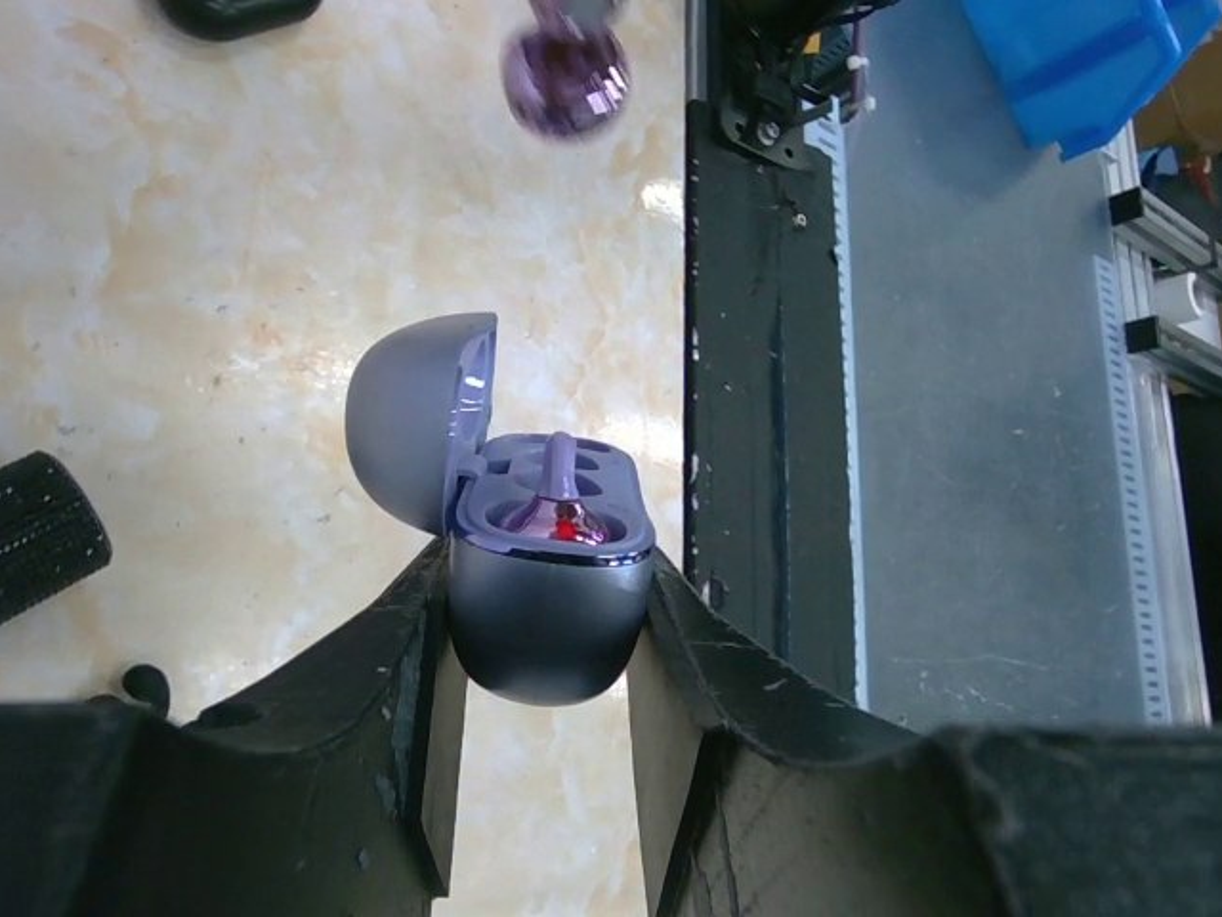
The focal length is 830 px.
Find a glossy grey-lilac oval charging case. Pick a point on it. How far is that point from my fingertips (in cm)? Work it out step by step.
Where the fingertips would meet: pixel (544, 566), depth ≈ 14.9 cm
Glossy grey-lilac oval charging case: pixel (545, 597), depth ≈ 10.1 cm
Ahead = object depth − fingertip depth = 10.1 − 14.9 = -4.8 cm
Right of the fingertips ≈ 0.0 cm
Down from the fingertips ≈ -0.2 cm
Distance = √(ahead² + right² + down²) = √((-4.8)² + 0.0² + (-0.2)²) = 4.8 cm
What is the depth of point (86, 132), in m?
0.28
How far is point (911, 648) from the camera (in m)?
0.48
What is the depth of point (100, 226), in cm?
27.7
